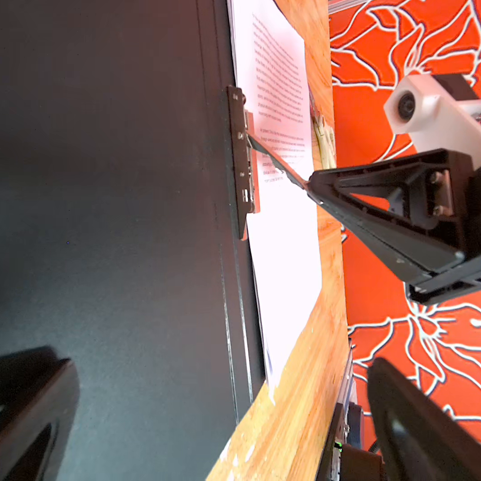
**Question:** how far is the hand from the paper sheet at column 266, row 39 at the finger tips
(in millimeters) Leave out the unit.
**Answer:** 262

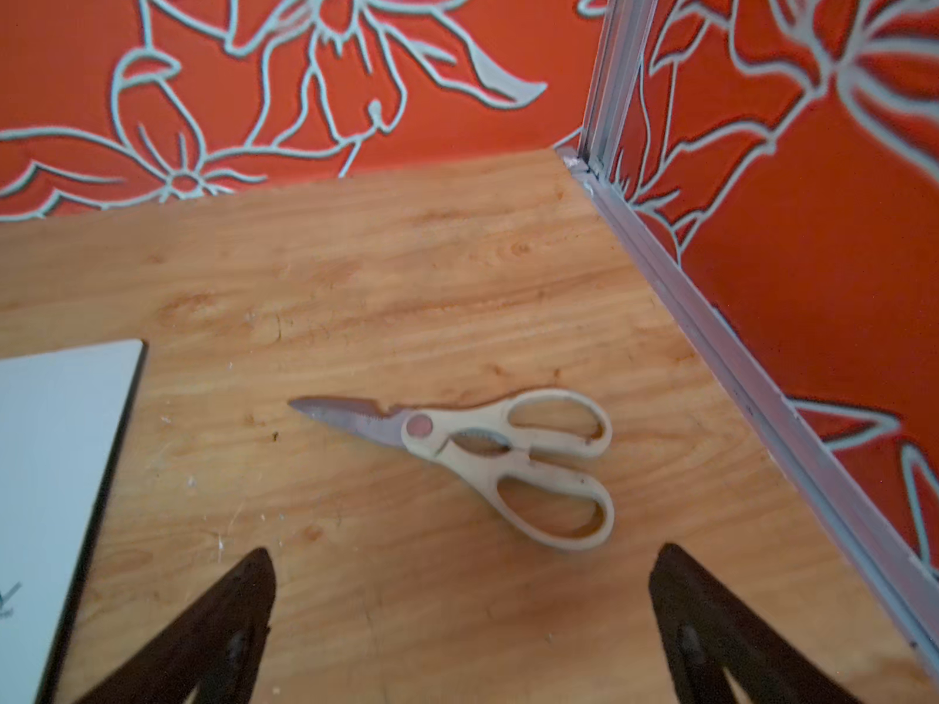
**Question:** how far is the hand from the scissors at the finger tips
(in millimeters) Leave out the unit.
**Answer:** 142

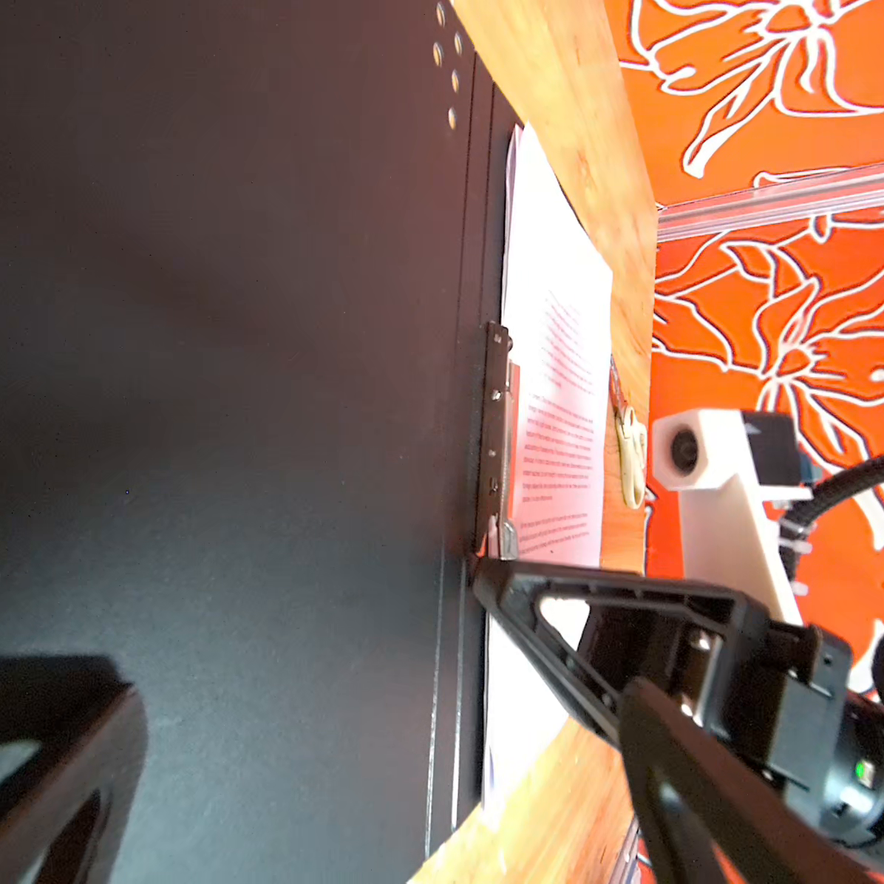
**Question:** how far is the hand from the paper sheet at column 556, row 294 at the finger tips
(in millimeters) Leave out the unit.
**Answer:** 268

